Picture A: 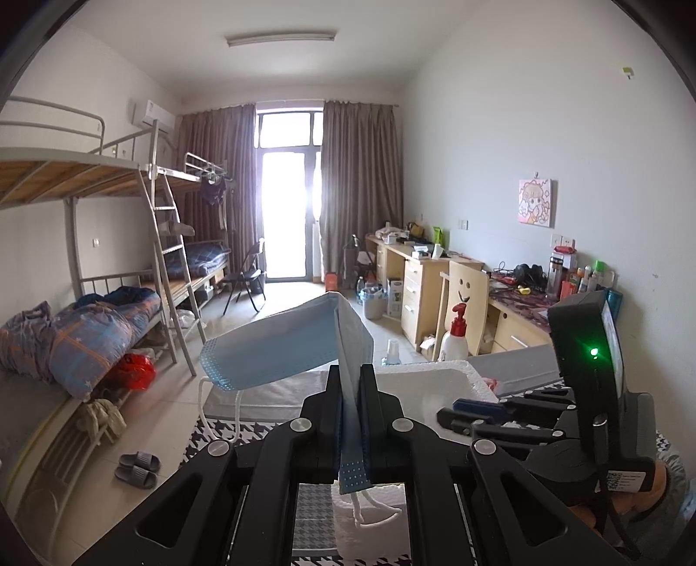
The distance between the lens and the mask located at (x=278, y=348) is 13 cm.
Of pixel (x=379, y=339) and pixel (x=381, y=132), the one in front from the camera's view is pixel (x=379, y=339).
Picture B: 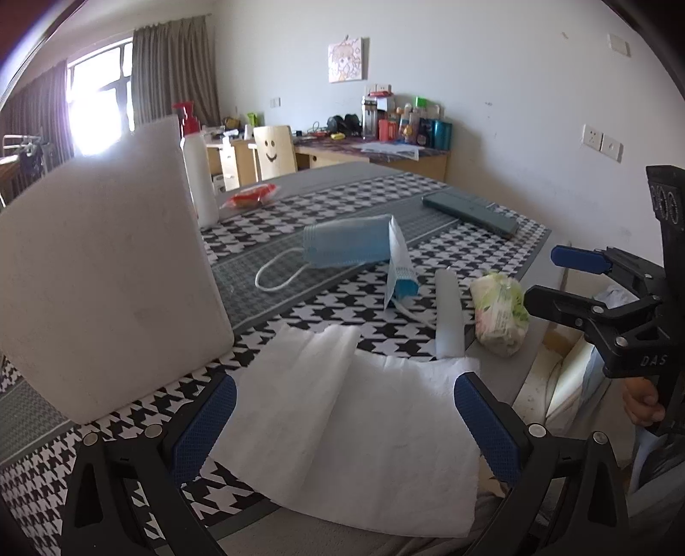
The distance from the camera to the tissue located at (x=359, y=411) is 15 cm.
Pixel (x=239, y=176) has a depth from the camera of 161 cm.
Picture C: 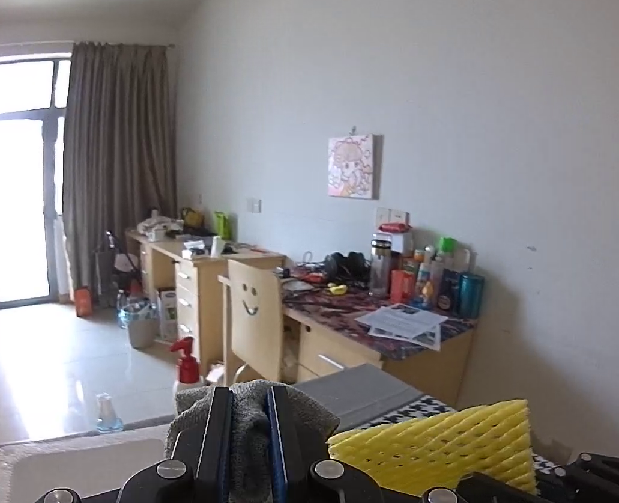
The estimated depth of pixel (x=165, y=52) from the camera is 343 cm.
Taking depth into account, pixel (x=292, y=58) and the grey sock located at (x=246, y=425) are 228 cm apart.
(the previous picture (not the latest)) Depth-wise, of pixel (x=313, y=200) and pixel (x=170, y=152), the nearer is pixel (x=170, y=152).
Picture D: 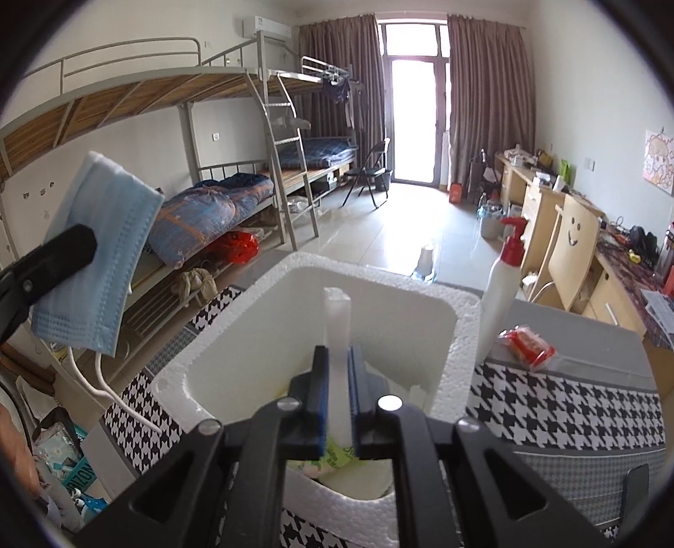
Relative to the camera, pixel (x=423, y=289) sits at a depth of 19 cm.
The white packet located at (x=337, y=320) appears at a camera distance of 12 cm.
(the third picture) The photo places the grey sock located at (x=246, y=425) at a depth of 10 cm.
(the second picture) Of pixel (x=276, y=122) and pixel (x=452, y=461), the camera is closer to pixel (x=452, y=461).
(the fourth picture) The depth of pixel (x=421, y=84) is 259 cm.
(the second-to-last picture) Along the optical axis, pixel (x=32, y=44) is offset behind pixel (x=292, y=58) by 51 cm.
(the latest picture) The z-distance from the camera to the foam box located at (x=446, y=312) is 17 cm.
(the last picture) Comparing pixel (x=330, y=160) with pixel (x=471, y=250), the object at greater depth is pixel (x=330, y=160).
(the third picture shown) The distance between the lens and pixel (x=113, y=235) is 324 cm.
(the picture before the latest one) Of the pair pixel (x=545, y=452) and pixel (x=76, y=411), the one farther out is pixel (x=76, y=411).
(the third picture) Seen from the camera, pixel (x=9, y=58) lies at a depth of 244 cm.
